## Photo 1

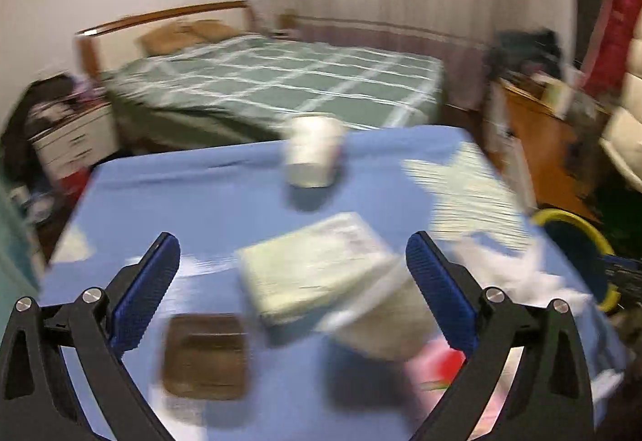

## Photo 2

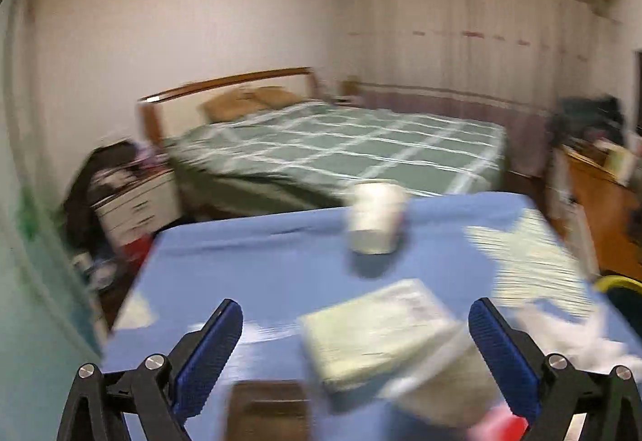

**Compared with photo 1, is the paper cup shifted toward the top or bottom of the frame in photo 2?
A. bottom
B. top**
A.

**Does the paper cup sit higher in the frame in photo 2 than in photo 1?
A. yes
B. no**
B.

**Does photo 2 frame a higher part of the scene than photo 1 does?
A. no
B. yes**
B.

